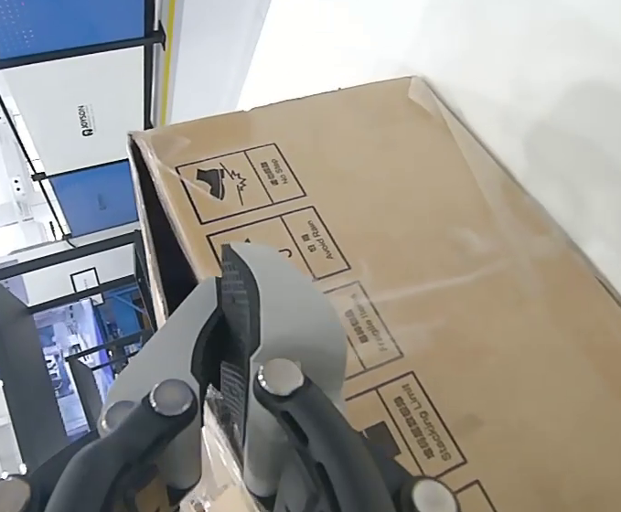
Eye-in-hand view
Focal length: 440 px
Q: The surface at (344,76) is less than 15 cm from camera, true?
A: no
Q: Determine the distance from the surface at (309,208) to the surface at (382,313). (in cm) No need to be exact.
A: It's about 5 cm.
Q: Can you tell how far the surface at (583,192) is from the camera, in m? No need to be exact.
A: That's 0.21 m.
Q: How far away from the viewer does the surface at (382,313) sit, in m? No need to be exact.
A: Looks like 0.18 m.
